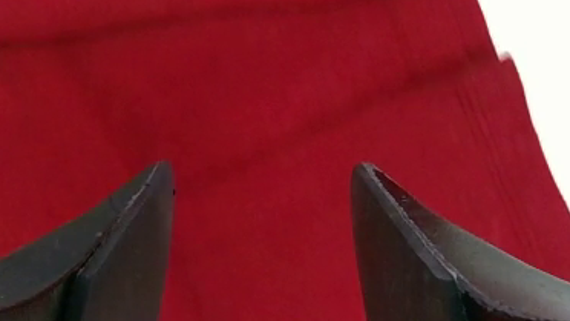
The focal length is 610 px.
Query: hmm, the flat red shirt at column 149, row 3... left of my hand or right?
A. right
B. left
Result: B
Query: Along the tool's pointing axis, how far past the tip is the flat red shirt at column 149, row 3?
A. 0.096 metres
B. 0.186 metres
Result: A
